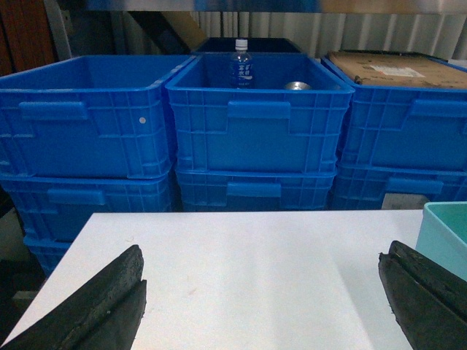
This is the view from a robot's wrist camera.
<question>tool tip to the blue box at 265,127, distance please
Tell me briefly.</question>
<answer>Looks like 43.1 centimeters.</answer>
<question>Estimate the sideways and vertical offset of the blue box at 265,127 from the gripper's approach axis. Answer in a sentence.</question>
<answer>It's 3.7 centimeters right and 11.0 centimeters down.</answer>
